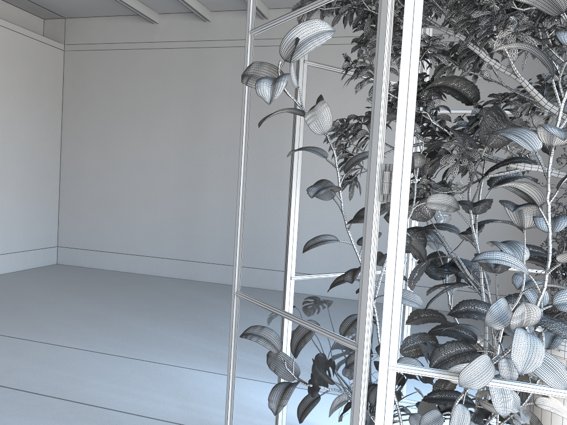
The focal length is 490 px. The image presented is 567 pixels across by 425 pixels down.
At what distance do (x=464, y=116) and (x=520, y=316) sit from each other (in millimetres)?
6133

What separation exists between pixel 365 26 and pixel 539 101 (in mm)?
824

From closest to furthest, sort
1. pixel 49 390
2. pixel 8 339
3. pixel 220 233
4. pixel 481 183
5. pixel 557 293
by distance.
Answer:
pixel 557 293
pixel 481 183
pixel 49 390
pixel 8 339
pixel 220 233

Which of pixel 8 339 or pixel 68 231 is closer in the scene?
pixel 8 339

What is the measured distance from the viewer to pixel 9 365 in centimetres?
411

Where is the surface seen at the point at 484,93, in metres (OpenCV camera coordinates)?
(2.74, -1.63, 6.71)

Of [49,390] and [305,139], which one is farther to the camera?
[305,139]

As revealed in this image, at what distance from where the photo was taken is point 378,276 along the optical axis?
720 centimetres

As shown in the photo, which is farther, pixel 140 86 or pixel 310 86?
pixel 140 86

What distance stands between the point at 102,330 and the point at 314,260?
3348mm

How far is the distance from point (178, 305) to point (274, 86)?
17.9 feet

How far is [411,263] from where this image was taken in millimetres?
3725

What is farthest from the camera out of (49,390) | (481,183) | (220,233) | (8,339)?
(220,233)

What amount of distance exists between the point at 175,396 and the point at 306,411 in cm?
210

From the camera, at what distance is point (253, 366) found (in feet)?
14.5

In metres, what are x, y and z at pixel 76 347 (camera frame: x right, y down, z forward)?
(-1.95, 1.27, 4.63)

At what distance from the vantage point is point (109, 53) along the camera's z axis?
27.4 ft

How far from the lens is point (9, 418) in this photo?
10.6ft

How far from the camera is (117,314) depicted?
19.1 feet

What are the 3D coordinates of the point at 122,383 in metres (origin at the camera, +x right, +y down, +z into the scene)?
(-1.27, 1.35, 3.89)

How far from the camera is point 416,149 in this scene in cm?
699

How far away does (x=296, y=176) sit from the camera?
8.16 ft

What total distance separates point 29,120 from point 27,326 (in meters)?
4.15
